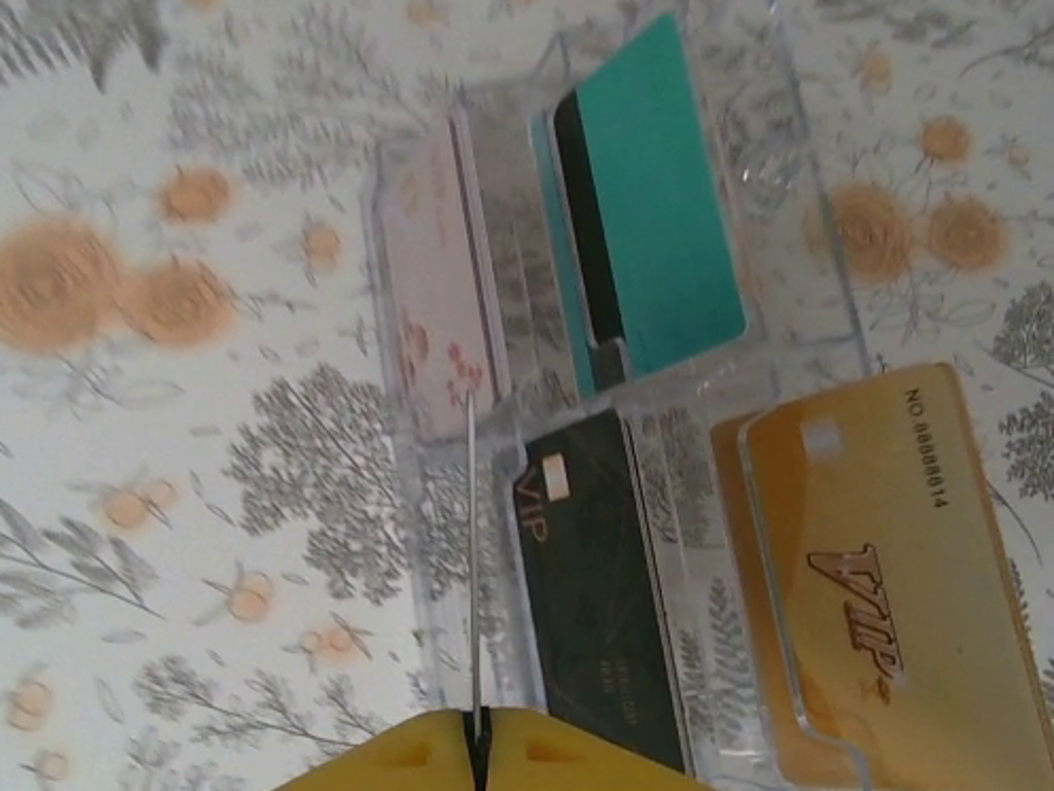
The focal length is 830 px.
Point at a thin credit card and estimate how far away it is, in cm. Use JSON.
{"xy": [868, 507], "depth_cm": 17.8}
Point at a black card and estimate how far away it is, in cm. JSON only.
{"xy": [584, 556], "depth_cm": 20.7}
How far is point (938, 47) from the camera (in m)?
0.322
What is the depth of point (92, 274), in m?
0.268
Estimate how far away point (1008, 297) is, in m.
0.302
